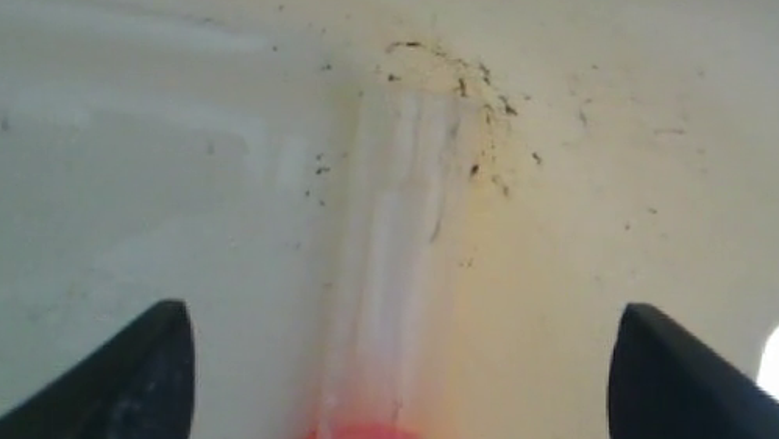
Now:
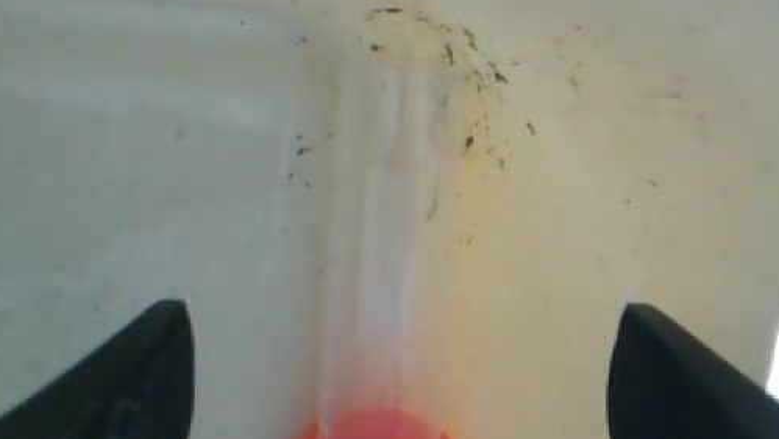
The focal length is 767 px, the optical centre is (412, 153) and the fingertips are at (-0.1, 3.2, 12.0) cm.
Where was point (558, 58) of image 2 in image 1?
[569, 94]
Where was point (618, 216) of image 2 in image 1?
[618, 241]
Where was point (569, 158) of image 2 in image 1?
[573, 187]
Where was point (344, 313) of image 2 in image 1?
[348, 325]
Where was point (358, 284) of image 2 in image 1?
[363, 299]
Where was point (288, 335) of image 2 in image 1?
[294, 344]
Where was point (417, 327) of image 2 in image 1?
[416, 343]
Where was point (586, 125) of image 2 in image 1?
[592, 157]
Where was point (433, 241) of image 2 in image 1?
[435, 262]
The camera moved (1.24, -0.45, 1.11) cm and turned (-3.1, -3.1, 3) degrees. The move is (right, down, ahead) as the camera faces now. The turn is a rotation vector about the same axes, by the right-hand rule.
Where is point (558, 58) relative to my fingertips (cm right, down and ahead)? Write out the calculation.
In image 1: (569, 94)
Lens distortion: small
Without the rotation = (569, 94) rotated by (3.1, 3.1, -3) degrees = (609, 42)
Shift in x = 609 - 558 = 51 px
Pixels from centre = 609 - 412 = 197 px
Depth = (focal length · move right - pixels from centre · move ahead) / shift = (767 · 1.24 - 197 · 1.11) / 51 = (951.08 - 218.67) / 51 = 732.41 / 51 = 14.4 cm
Right of the camera = (x - centre x) · depth / focal length = (558 - 412) · 14.4 / 767 = 2.7 cm
Down from the camera = (y - centre y) · depth / focal length = (58 - 153) · 14.4 / 767 = -1.8 cm
Offset = (right, down, depth) - fingertips = (2.7, -1.8, 14.4) - (-0.1, 3.2, 12.0) = (2.8, -5.0, 2.4) cm
Between the fingers? no
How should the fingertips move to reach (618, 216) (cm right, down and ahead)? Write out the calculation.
In image 1: (618, 241)
Lens distortion: small
Without the rotation = (618, 241) rotated by (3.1, 3.1, -3) degrees = (665, 188)
Shift in x = 665 - 618 = 47 px
Pixels from centre = 665 - 412 = 253 px
Depth = (focal length · move right - pixels from centre · move ahead) / shift = (767 · 1.24 - 253 · 1.11) / 47 = (951.08 - 280.83) / 47 = 670.25 / 47 = 14.3 cm
Right of the camera = (x - centre x) · depth / focal length = (618 - 412) · 14.3 / 767 = 3.8 cm
Down from the camera = (y - centre y) · depth / focal length = (216 - 153) · 14.3 / 767 = 1.2 cm
Offset = (right, down, depth) - fingertips = (3.8, 1.2, 14.3) - (-0.1, 3.2, 12.0) = (3.9, -2.0, 2.3) cm
Between the fingers? no
